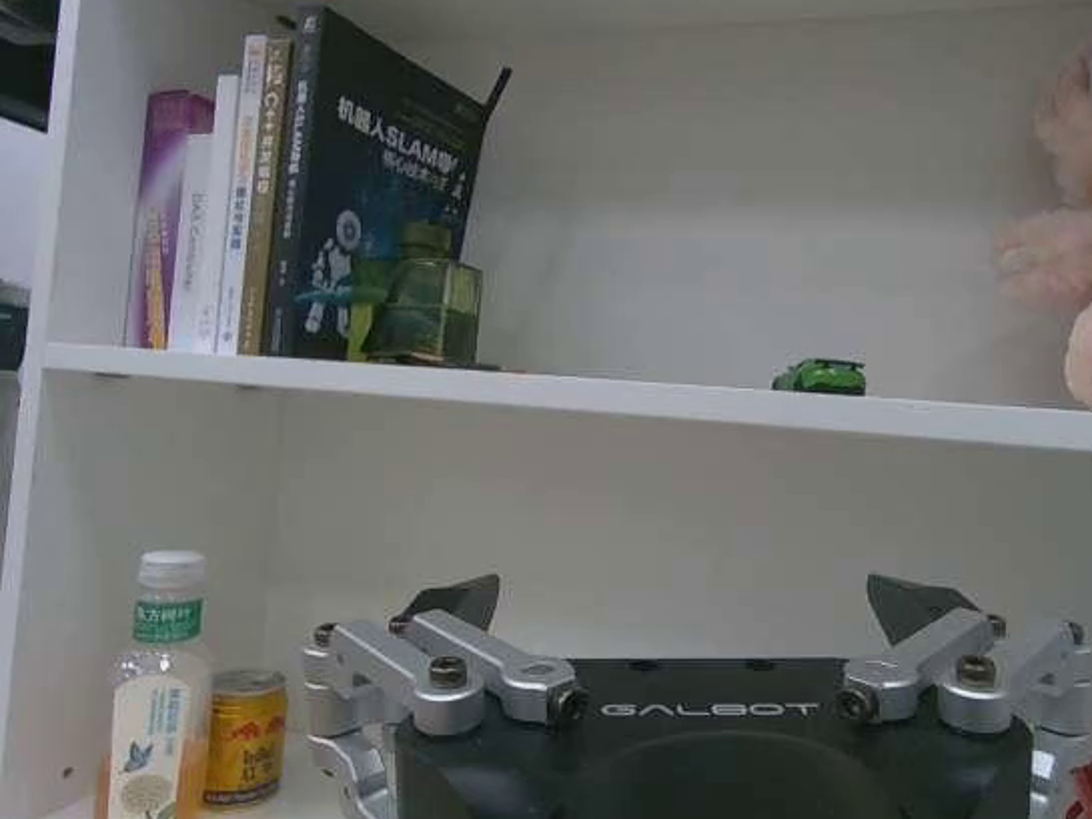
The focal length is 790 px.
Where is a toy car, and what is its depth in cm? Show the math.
Location: (830, 377)
Edge pixels: (783, 373), (865, 378)
Apparent size = sqrt((865 - 783)**2 + (378 - 373)**2) = 82 px
True size ~ 5.0 cm
Depth = focal length * true size / apparent size = 790 * 5.0 / 82 = 48.2 cm
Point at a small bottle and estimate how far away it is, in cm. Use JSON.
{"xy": [153, 767], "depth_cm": 52.1}
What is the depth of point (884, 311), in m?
0.623
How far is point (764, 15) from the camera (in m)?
0.646
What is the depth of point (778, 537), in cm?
63.9
